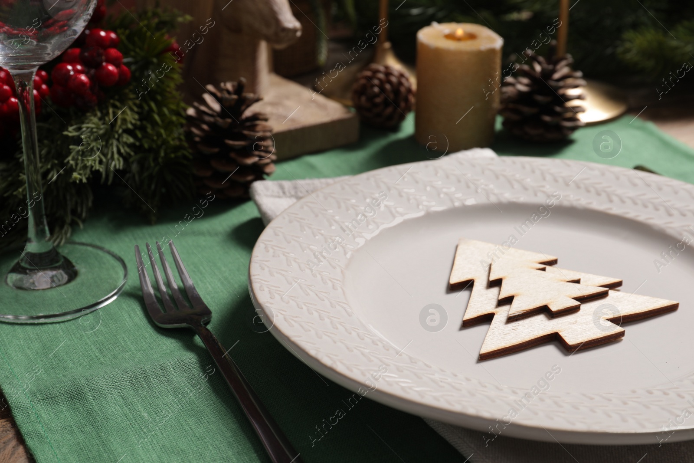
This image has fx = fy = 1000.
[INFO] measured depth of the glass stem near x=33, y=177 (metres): 0.493
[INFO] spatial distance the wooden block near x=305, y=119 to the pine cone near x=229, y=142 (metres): 0.103
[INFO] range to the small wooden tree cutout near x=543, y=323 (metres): 0.438
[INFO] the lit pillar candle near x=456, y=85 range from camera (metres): 0.656
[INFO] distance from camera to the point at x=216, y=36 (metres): 0.673
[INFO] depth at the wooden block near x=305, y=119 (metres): 0.673
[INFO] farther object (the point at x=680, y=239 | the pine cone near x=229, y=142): pine cone near x=229, y=142
